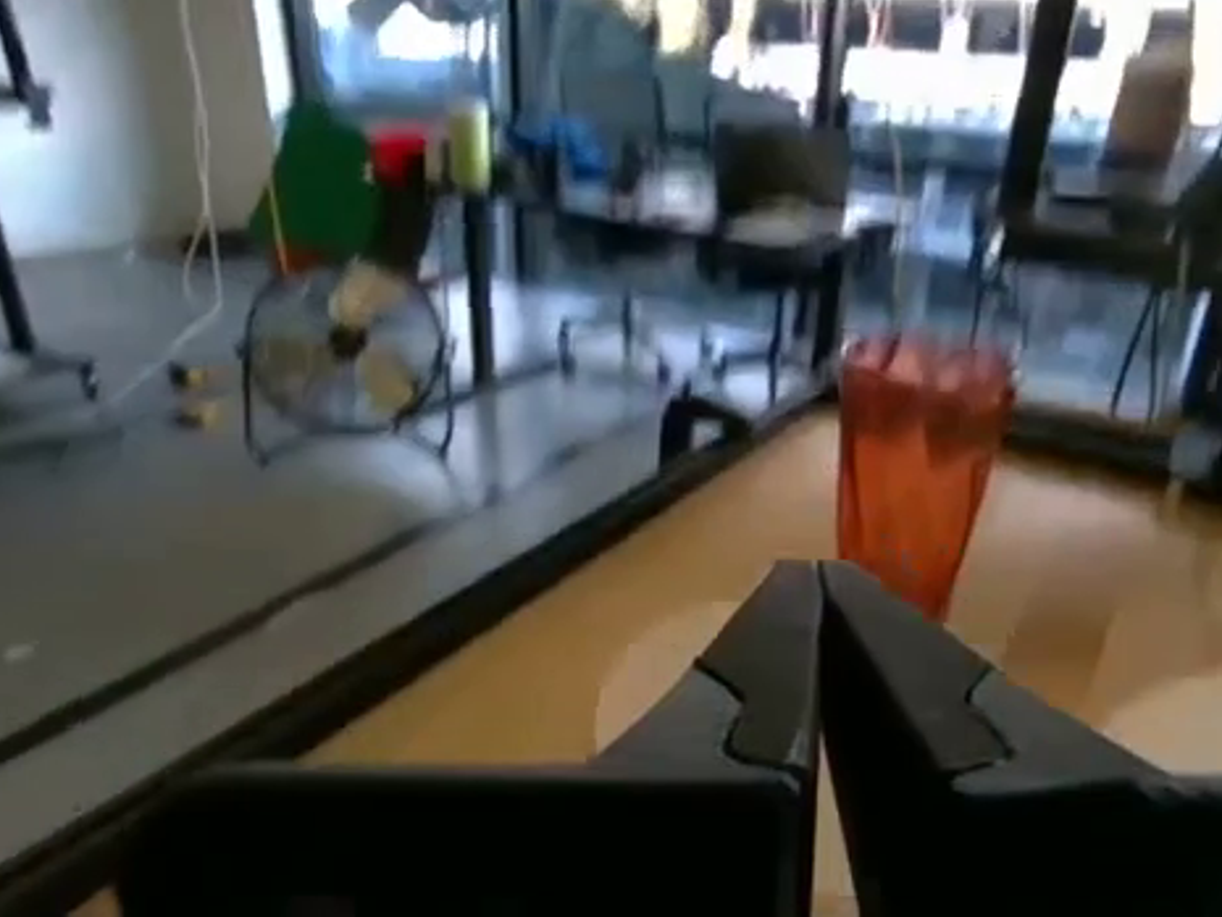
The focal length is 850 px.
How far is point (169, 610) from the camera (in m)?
1.86
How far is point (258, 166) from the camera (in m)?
4.25
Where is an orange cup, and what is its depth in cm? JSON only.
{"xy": [923, 471], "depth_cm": 42.8}
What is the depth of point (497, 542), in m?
2.22
